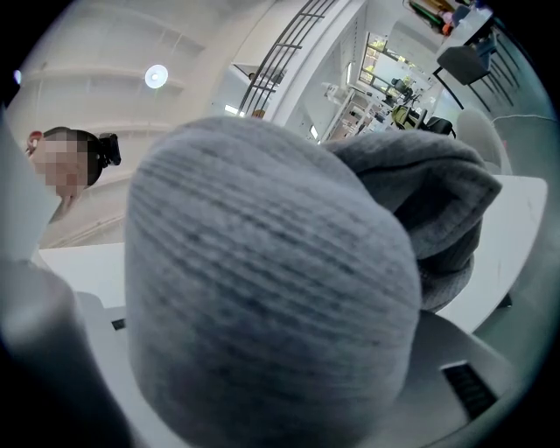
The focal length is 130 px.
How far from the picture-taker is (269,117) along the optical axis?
229.9cm

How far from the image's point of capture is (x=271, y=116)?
227.7 cm

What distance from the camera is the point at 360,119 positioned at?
72.50 inches
